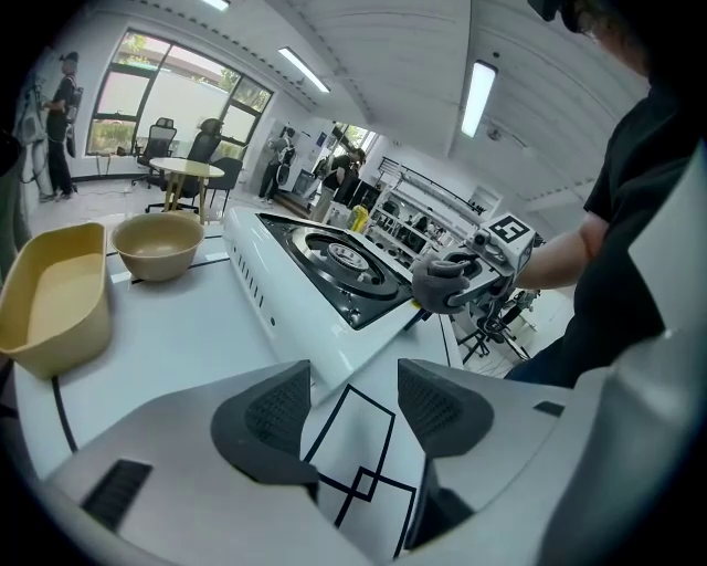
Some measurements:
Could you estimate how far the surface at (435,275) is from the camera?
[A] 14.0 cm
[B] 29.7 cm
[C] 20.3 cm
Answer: [C]
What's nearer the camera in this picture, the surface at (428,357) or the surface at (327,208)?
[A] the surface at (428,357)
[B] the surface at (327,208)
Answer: [A]
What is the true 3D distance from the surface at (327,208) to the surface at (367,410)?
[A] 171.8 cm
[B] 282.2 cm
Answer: [B]
